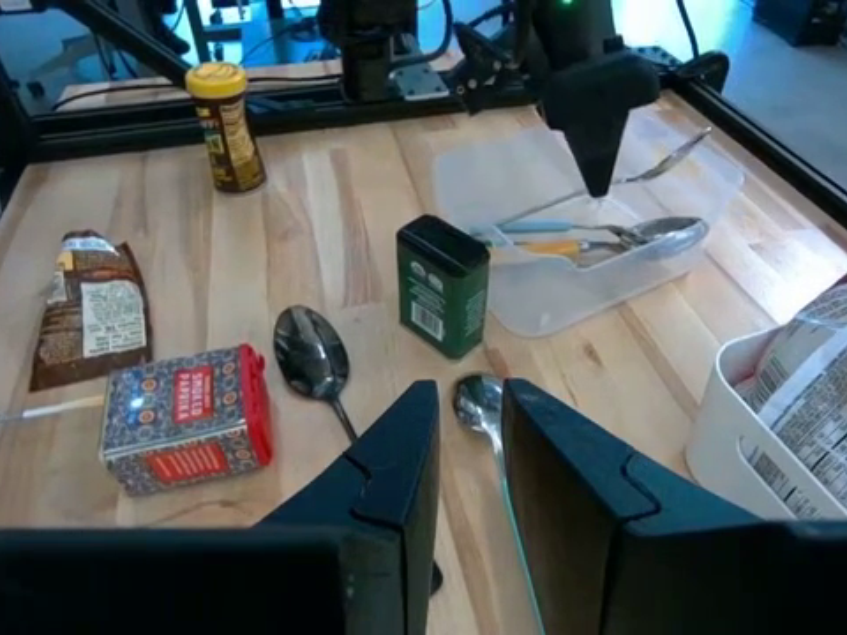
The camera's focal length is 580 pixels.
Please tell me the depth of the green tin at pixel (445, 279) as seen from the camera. Roughly 34.3 centimetres.
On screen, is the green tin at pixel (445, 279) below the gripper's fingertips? Nope.
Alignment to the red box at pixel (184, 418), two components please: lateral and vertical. Left: 14.0 centimetres, then down: 10.5 centimetres.
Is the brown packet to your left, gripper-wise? Yep.
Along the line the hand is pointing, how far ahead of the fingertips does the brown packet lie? Roughly 28.5 centimetres.
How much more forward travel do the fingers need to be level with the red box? Roughly 17.1 centimetres.
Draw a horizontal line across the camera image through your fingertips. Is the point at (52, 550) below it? Yep.
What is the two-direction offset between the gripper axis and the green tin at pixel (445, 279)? Right: 0.1 centimetres, then down: 4.6 centimetres.
